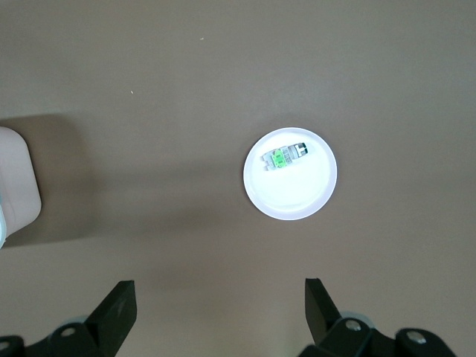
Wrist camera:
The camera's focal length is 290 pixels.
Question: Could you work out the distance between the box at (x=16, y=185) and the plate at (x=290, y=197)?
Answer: 50.6cm

